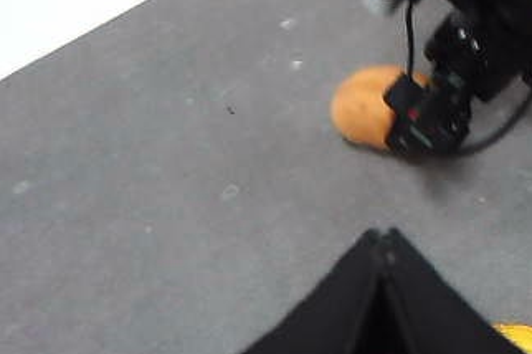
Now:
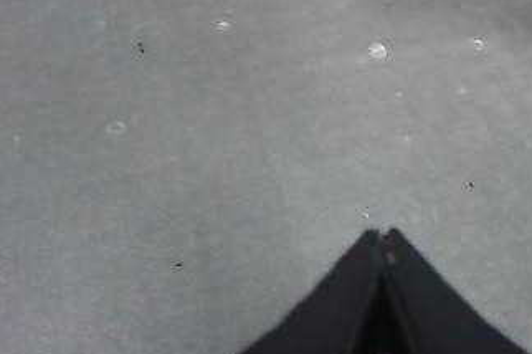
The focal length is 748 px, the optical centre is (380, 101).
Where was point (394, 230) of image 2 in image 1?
[514, 206]
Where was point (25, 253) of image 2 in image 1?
[185, 331]
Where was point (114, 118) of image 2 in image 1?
[226, 183]
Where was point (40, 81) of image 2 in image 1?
[153, 171]
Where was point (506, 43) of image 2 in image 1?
out of view
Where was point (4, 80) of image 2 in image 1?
[122, 180]
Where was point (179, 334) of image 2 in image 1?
out of view
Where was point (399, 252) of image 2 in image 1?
on the gripper
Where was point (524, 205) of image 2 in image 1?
out of view
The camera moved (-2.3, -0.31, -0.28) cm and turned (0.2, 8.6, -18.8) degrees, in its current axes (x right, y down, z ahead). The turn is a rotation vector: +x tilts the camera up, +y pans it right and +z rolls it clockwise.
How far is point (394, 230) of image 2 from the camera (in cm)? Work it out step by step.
Same point in image 1: (514, 206)
Lens distortion: small
With the camera's turn undone = (514, 206) rotated by (-0.2, -8.6, 18.8) degrees = (362, 226)
Disparity in x = 362 − 394 = -32 px
Pixels from centre = 362 − 380 = -18 px
Depth = (focal length × move right − pixels from centre × move ahead) ÷ disparity = (748 × (-2.3) − (-18) × (-0.28)) ÷ (-32) = (-1720.4 − 5.04) ÷ (-32) = -1725.44 ÷ (-32) = 53.9 cm
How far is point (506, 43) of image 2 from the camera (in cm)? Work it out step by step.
Same point in image 1: out of view, so can't triangulate
Depth by eye ≈ 68.7 cm
